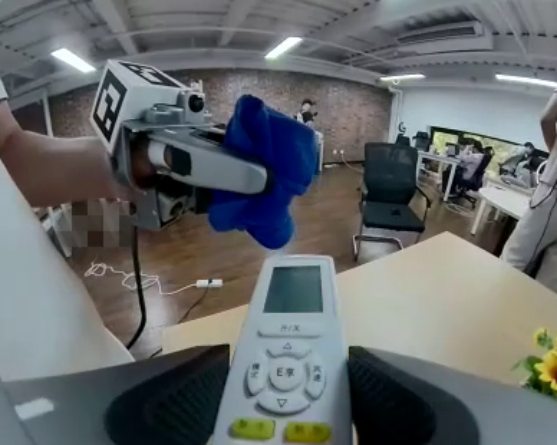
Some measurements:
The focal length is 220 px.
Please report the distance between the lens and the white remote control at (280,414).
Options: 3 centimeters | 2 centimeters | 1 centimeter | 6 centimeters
6 centimeters
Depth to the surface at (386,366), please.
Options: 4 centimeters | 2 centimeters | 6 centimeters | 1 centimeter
6 centimeters
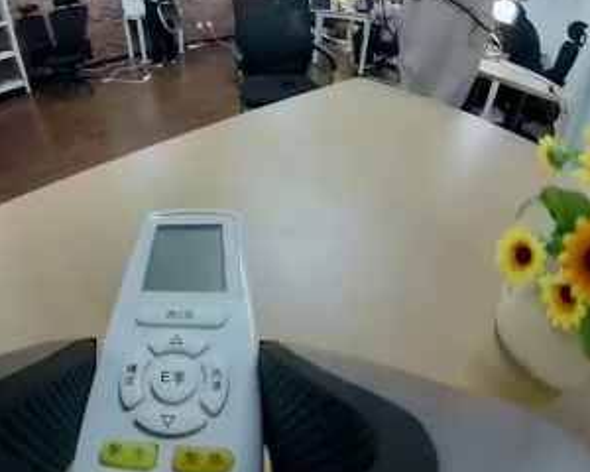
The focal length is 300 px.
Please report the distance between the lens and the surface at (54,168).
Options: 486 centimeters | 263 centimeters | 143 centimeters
143 centimeters
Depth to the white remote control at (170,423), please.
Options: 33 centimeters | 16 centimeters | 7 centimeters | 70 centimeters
7 centimeters
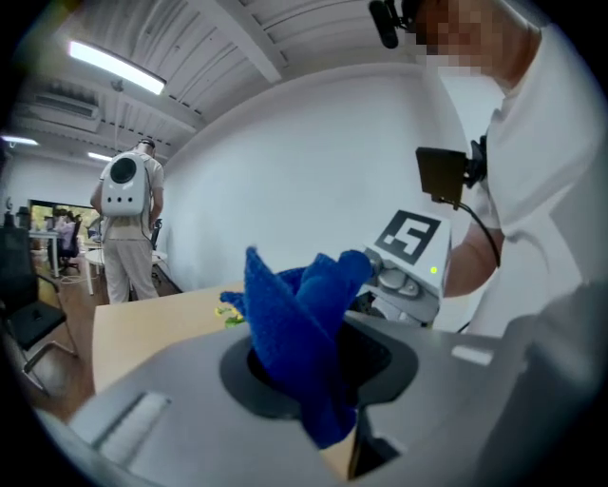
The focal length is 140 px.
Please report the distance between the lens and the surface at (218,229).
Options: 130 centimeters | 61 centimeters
130 centimeters
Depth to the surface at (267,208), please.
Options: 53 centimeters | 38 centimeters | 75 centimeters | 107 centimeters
107 centimeters
